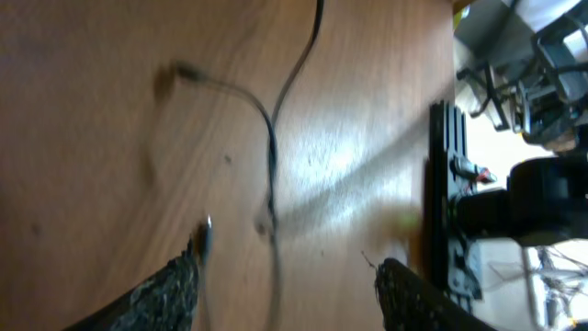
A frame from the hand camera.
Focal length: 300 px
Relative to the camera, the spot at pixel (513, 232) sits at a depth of 33.6 cm.
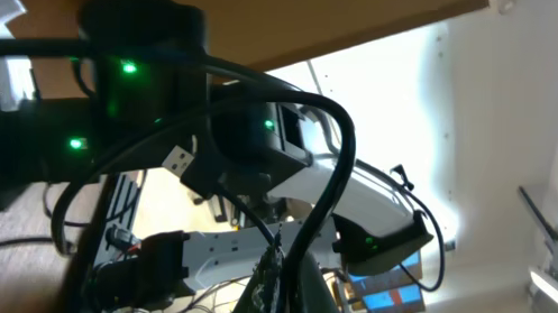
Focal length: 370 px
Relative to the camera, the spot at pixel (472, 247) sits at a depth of 437.1 cm.
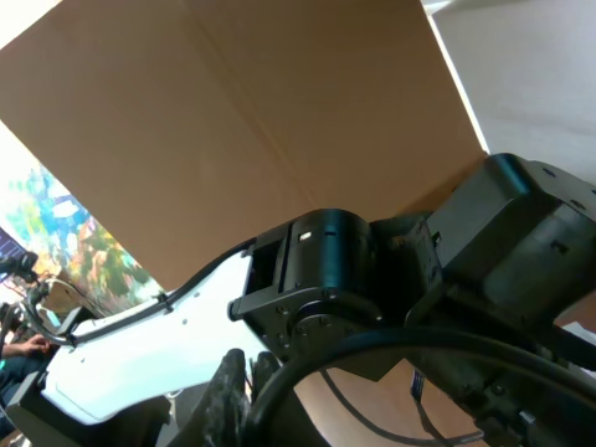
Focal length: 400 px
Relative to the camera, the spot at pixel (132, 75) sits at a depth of 72.9 cm.
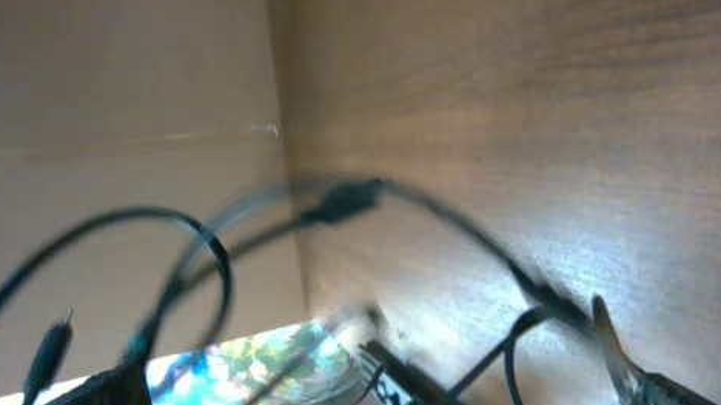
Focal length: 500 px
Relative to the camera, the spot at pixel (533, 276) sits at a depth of 37.3 cm.
